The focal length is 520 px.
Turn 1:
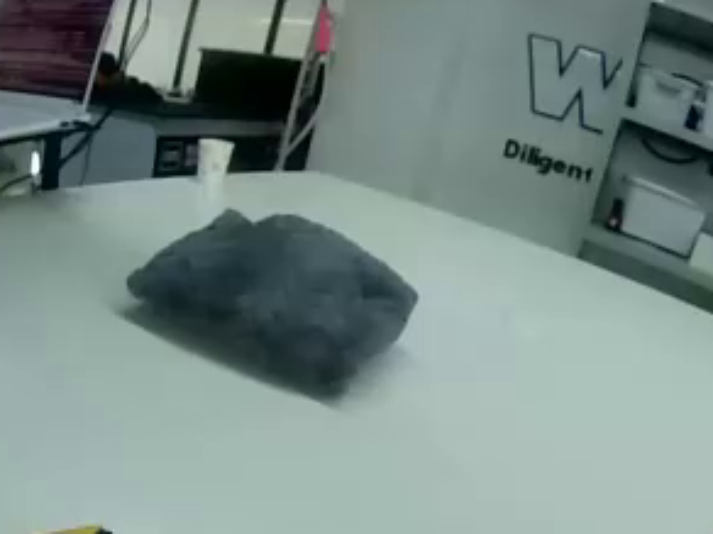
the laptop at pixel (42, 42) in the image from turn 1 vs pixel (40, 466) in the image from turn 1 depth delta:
0.426 m
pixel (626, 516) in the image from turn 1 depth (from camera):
0.301 m
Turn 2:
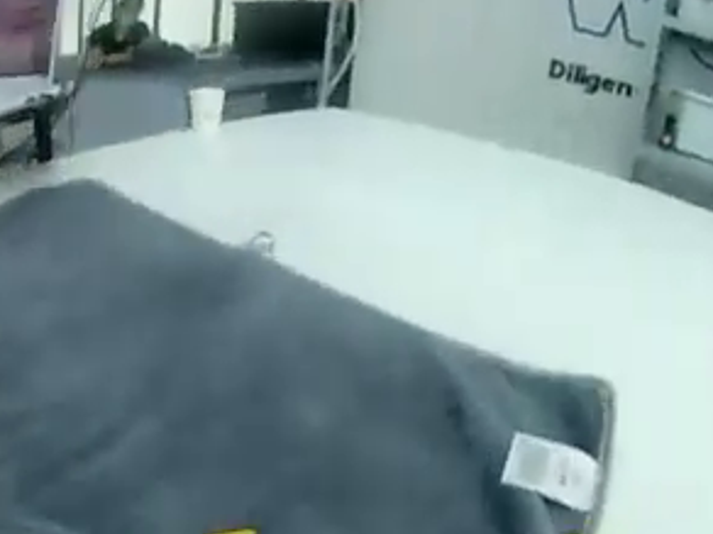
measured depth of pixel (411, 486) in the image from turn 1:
0.303 m
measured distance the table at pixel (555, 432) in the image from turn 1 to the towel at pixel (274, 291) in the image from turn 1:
0.261 m
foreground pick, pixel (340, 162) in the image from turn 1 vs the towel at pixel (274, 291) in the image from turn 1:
the towel at pixel (274, 291) in the image from turn 1
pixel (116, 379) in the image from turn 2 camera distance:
0.295 m
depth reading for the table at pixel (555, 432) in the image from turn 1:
0.396 m
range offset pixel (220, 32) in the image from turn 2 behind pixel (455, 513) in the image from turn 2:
4.070 m
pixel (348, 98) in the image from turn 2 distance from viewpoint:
3.056 m
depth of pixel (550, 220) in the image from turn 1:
2.718 m
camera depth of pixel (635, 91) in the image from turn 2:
2.240 m
